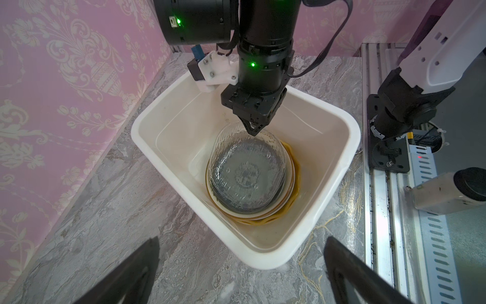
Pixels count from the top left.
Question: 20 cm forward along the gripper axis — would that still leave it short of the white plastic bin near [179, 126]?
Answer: yep

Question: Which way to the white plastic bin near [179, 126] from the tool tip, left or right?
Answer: left

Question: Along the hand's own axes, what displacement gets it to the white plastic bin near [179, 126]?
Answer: left by 14.1 cm, down by 4.4 cm, forward by 30.5 cm

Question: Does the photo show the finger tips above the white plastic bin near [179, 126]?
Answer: nope

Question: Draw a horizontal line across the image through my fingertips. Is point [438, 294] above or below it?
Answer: below

